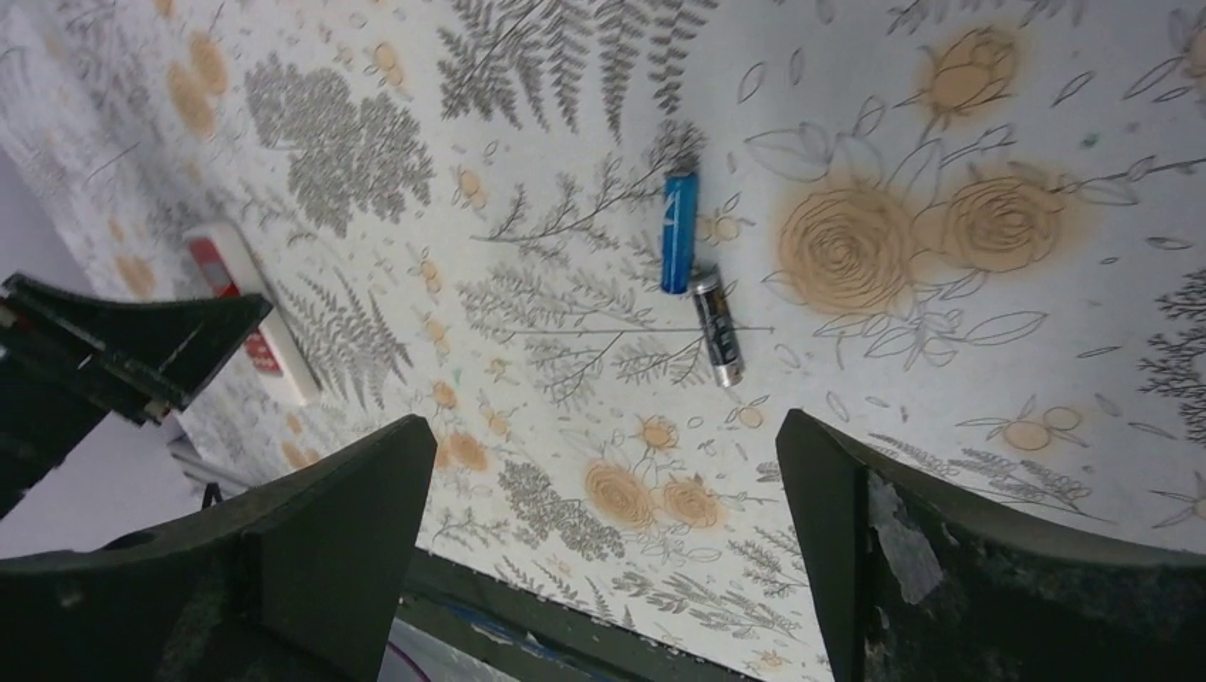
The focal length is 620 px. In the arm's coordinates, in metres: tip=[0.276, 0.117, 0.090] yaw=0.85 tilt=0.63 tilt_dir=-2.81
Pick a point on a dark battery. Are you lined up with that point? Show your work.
Dark battery: pixel (706, 287)
Spot straight below the gripper: (742, 282)
Error right in the image ≈ -0.011 m
Error up in the image ≈ -0.001 m
Image right, in the arm's axes = (cos(yaw), sin(yaw)) = (cos(0.85), sin(0.85)) = (0.660, 0.751)
Image up, in the arm's axes = (-sin(yaw), cos(yaw)) = (-0.751, 0.660)
Move = error right × image right + error up × image up = -0.011 × (0.660, 0.751) + (-0.001) × (-0.751, 0.660) = (-0.007, -0.009) m
Goal = tip + move = (0.276, 0.117) + (-0.007, -0.009) = (0.269, 0.108) m
Length of the move = √((-0.007)² + (-0.009)²) = 0.011 m
Lined up (within 0.02 m)? 0.011 < 0.02, so yes
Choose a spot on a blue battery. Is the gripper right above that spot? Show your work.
Blue battery: pixel (680, 181)
Spot straight below the gripper: (742, 282)
Error right in the image ≈ -0.022 m
Error up in the image ≈ 0.034 m
Image right, in the arm's axes = (cos(yaw), sin(yaw)) = (cos(0.85), sin(0.85)) = (0.660, 0.751)
Image up, in the arm's axes = (-sin(yaw), cos(yaw)) = (-0.751, 0.660)
Move = error right × image right + error up × image up = -0.022 × (0.660, 0.751) + 0.034 × (-0.751, 0.660) = (-0.040, 0.006) m
Goal = tip + move = (0.276, 0.117) + (-0.040, 0.006) = (0.236, 0.123) m
Length of the move = √((-0.040)² + 0.006²) = 0.040 m
Lined up (within 0.02 m)? 0.040 ≥ 0.02, so no
